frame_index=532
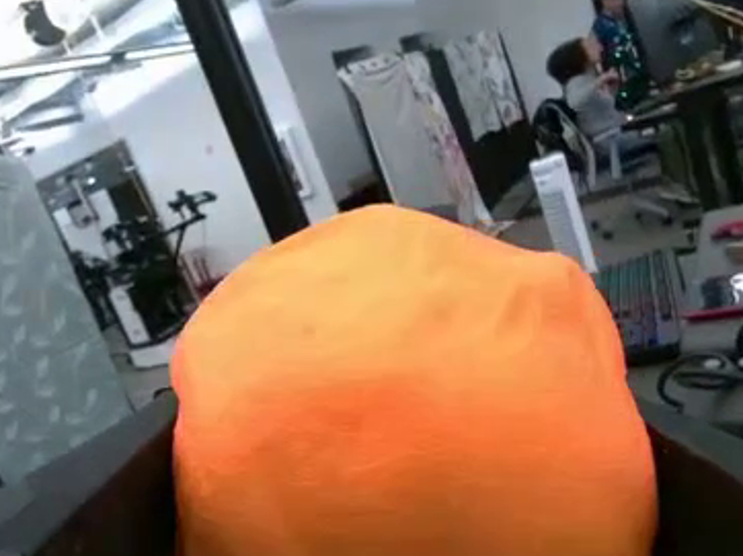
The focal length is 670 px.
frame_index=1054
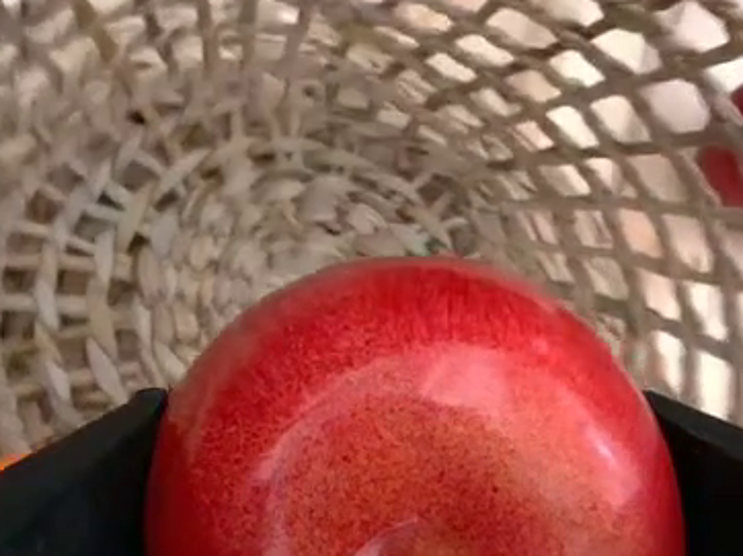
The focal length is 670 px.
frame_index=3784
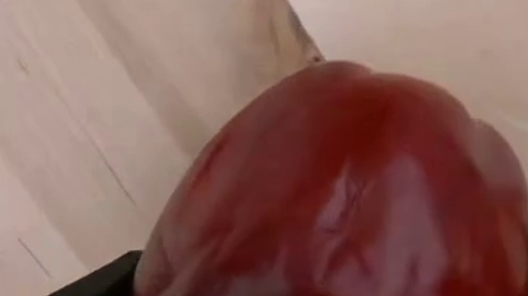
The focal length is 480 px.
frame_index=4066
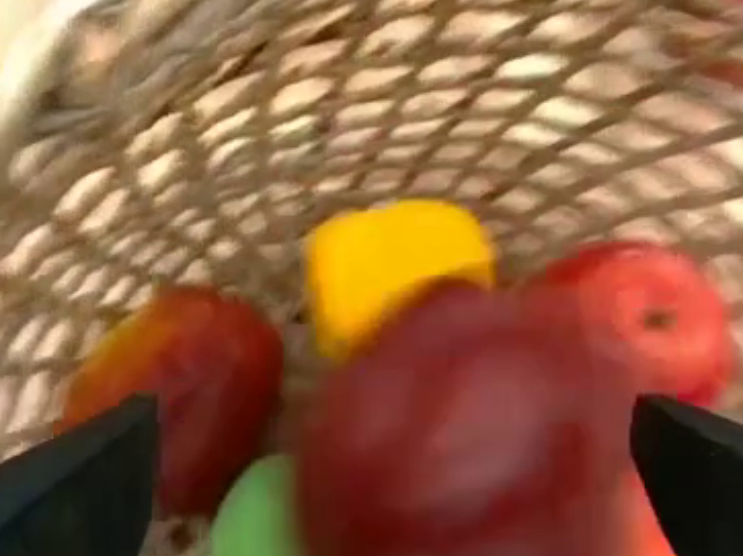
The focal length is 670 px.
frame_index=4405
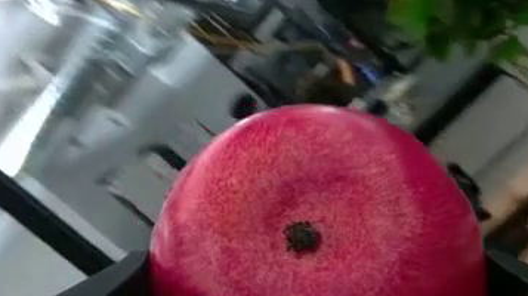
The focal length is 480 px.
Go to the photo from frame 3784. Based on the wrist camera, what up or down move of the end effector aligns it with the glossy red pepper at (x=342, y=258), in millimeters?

Up 24 mm.

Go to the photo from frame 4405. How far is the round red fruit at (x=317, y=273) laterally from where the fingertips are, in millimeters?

Left 3 mm.

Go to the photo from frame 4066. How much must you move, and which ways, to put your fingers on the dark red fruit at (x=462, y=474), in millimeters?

Right 17 mm, then down 34 mm, then forward 33 mm.

